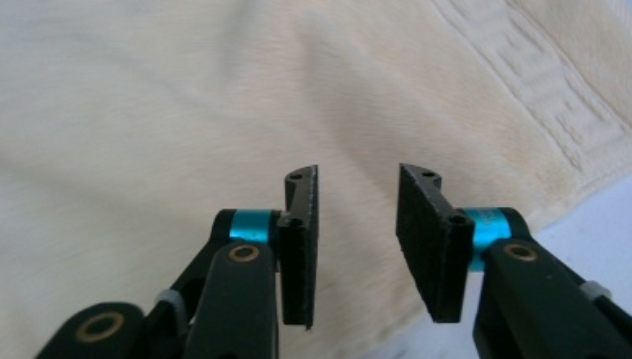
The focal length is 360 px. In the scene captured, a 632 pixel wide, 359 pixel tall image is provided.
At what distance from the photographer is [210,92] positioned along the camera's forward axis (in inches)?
7.31

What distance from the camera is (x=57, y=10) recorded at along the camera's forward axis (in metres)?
0.208

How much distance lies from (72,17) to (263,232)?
0.206m

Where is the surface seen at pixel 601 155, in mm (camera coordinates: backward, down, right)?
(-177, -12, 146)

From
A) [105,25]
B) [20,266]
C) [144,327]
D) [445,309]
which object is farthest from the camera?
[105,25]

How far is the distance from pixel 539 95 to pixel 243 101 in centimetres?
16.1

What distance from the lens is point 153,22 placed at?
8.09 inches

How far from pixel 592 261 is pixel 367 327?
10.5 cm

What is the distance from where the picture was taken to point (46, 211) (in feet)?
0.510

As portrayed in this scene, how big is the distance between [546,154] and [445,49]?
0.262 ft

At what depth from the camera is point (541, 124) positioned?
184mm

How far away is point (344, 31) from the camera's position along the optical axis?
0.207m

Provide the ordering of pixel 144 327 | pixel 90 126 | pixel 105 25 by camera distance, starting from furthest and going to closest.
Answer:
pixel 105 25, pixel 90 126, pixel 144 327

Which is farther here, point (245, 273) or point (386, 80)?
point (386, 80)

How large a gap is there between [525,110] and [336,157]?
0.107m

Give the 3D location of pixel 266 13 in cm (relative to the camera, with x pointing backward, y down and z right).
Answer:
(-21.1, -9.8, -2.9)

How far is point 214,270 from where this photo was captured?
68 mm

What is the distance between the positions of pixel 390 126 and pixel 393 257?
0.067 m

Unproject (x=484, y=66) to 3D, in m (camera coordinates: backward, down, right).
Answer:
(-0.200, -0.065, 0.096)

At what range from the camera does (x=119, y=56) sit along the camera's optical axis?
194 mm

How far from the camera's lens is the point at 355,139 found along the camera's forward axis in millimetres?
176

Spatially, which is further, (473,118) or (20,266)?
(473,118)
